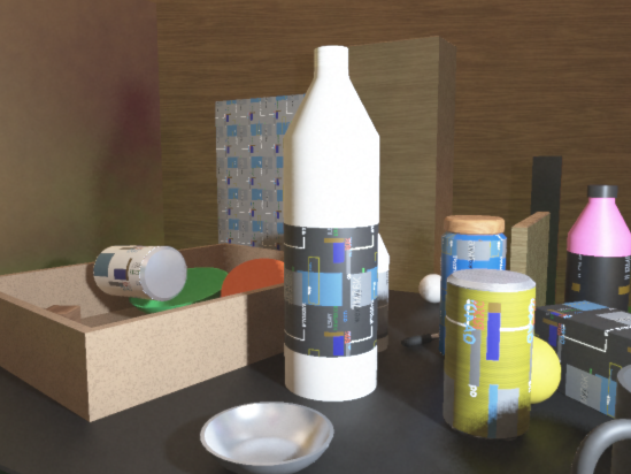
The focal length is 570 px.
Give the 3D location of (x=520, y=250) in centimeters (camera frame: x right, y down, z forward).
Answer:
(59.1, 3.8, 165.7)

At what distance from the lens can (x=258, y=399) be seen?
0.51 meters

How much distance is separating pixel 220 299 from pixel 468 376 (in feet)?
0.82

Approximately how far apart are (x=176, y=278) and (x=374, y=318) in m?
0.28

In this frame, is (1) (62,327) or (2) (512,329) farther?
(1) (62,327)

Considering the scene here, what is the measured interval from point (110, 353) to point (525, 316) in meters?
0.33

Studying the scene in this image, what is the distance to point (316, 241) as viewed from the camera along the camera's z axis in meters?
0.49

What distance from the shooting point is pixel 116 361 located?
1.564 ft

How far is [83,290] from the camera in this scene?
0.75m

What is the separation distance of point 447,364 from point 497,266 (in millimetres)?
166

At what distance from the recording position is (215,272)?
799 millimetres

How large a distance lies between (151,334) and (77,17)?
2.304ft

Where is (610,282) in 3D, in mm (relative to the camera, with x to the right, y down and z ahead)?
(315, 48, 614)

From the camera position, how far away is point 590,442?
0.29m

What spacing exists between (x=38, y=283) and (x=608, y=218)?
0.67m

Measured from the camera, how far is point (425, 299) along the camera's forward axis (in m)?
0.84

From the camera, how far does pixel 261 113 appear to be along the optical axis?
913 mm

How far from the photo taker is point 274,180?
2.998ft

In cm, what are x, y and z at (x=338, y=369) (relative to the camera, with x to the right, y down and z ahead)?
(2.0, 11.7, 50.3)
